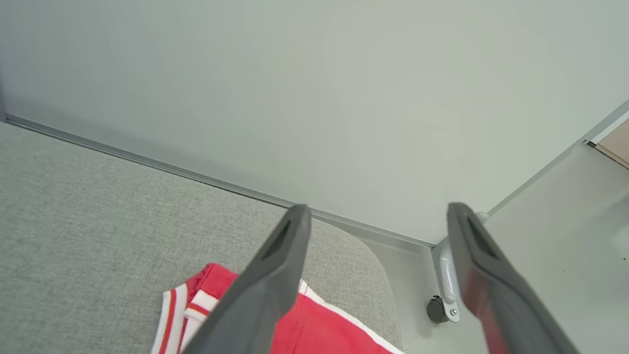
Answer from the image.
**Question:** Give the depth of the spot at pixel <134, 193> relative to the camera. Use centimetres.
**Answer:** Roughly 31.4 cm.

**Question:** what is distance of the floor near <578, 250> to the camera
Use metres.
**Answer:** Close to 1.594 m.

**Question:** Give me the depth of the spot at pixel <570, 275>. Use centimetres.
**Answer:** 142.3 cm or so.

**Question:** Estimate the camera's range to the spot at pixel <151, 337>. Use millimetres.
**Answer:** It's about 239 mm away.

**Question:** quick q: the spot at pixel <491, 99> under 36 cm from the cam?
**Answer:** No

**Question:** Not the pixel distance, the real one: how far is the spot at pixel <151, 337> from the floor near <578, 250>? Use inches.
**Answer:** approx 80.0 in

